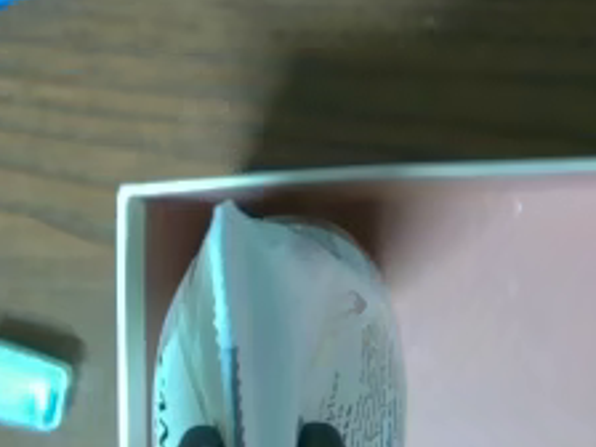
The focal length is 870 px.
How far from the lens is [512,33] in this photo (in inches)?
10.52

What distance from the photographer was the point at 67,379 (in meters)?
0.285

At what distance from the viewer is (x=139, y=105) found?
29.1 centimetres

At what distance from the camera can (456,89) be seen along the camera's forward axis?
271 millimetres

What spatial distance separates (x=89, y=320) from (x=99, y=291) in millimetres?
11

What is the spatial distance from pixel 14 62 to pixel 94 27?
0.032 m

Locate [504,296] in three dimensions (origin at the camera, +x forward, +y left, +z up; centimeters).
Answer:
(26.6, -6.2, -2.2)

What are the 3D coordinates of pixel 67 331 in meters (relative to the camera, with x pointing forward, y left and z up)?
(0.295, 0.079, -0.037)

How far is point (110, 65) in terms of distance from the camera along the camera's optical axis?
29.4 centimetres

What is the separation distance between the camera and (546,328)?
263 mm

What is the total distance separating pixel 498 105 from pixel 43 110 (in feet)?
0.506

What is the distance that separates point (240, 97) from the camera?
28.4 cm

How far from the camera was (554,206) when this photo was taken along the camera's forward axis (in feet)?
0.863

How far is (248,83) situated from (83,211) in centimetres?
7.2

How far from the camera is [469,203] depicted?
10.56 inches

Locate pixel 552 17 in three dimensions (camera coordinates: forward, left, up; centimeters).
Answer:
(26.5, -7.7, 6.3)

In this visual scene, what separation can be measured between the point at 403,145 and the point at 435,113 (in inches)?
0.55
